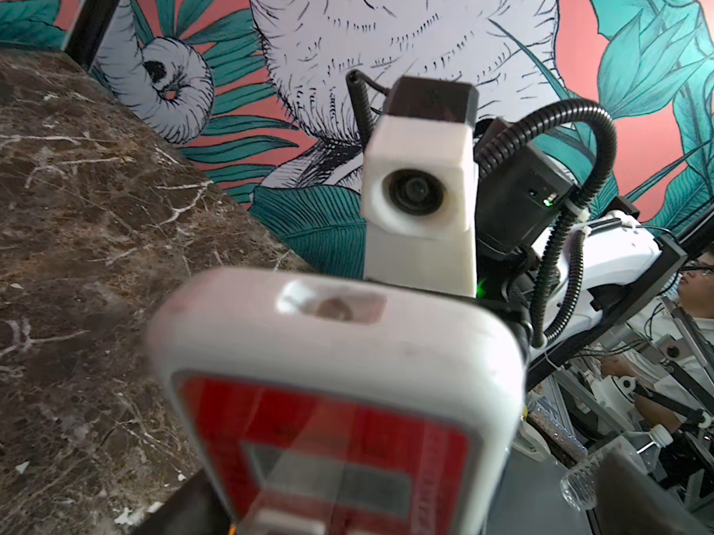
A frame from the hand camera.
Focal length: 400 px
### Report the depth value at the point at 597,267.
A: 34.1 cm B: 18.7 cm
A

### Let me know the depth of the point at 219,145.
A: 78.4 cm B: 50.0 cm
A

### From where this photo was taken, how far away is the point at 560,401?
A: 69.0 cm B: 104.9 cm
B

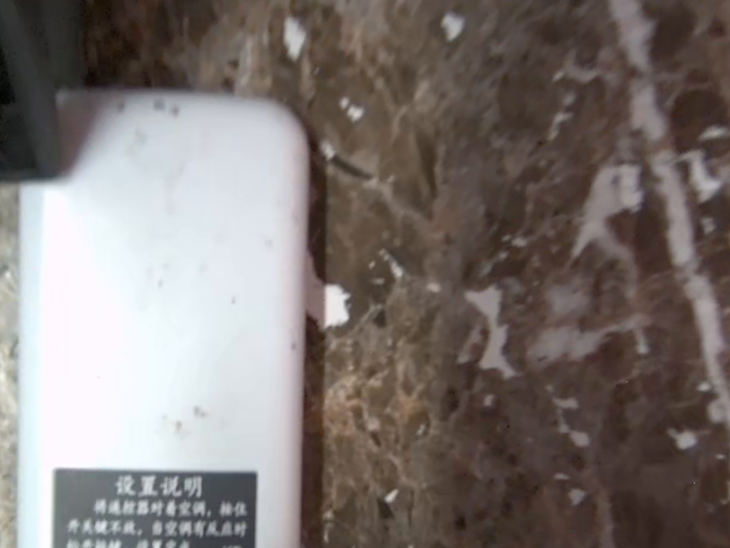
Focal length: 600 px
### Report the depth value at the point at 135,545.
A: 15.4 cm B: 10.2 cm C: 35.3 cm D: 23.3 cm
B

### Let me know the depth of the point at 198,508.
A: 6.3 cm B: 10.5 cm C: 3.8 cm D: 17.4 cm
B

### From where this photo was taken, how far away is the point at 170,270?
A: 5.0 cm B: 21.7 cm C: 10.4 cm
C

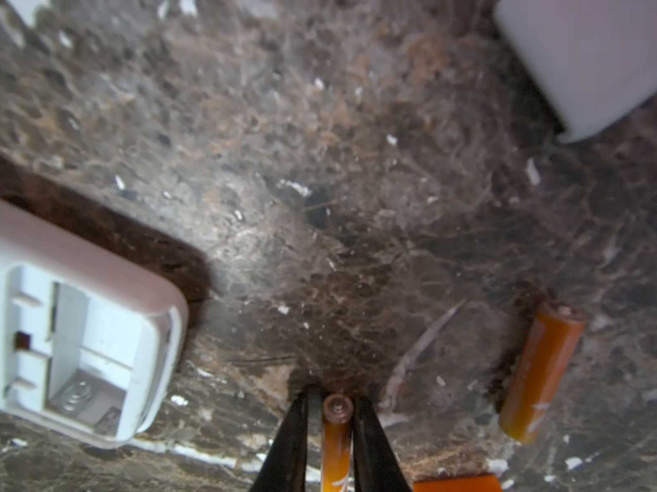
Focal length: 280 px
### Report the depth value at the point at 574,211.
A: 1.8 cm B: 2.9 cm C: 7.0 cm D: 4.5 cm
C

### Let me know the depth of the point at 136,48.
A: 13.0 cm B: 6.2 cm C: 2.9 cm
B

### From where this photo was taken, how far away is the point at 201,359?
A: 27.8 cm B: 15.7 cm C: 5.0 cm D: 8.9 cm
D

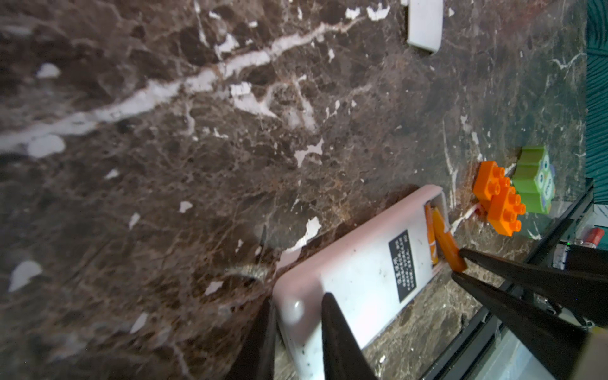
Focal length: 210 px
### Report the depth value at the point at 451,207.
A: 11.9 cm B: 7.9 cm C: 17.9 cm
C

### Let me know the depth of the point at 218,252.
A: 18.3 cm B: 8.9 cm
B

### From where this photo was taken, how far away is the point at 479,84?
A: 19.4 cm B: 5.9 cm C: 10.7 cm
A

